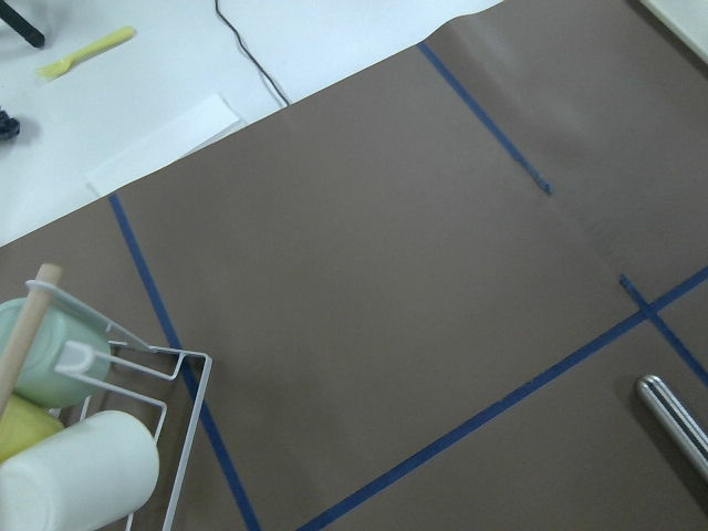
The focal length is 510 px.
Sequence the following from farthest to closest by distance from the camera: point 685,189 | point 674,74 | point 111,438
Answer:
1. point 674,74
2. point 685,189
3. point 111,438

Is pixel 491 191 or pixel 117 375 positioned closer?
pixel 117 375

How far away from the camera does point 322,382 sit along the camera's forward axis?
0.47 meters

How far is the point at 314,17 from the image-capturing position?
2.591 feet

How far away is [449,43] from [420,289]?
322 millimetres

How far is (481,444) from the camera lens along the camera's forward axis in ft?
1.46

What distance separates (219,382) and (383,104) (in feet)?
1.16

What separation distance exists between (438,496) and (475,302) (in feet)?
0.58

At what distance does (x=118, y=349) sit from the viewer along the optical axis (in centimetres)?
49.6

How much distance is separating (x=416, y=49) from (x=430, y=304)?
1.075 feet

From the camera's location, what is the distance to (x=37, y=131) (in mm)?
739

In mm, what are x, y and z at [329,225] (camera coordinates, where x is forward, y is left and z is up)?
(536, 26, 45)

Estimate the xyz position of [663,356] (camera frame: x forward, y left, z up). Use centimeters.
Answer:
(46.4, -27.9, -8.0)

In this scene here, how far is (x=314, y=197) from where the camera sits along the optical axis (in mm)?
550

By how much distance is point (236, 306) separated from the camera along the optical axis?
1.660 feet

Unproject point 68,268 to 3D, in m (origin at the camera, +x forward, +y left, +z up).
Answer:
(0.533, 0.297, 0.000)

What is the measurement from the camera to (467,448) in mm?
443

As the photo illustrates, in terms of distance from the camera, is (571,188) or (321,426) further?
(571,188)

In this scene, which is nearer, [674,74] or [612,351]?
[612,351]

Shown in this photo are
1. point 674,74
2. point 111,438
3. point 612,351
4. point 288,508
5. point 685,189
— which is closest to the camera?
point 111,438

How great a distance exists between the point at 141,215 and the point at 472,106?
38.7 cm

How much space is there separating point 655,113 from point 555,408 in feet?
1.16

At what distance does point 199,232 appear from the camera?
541mm
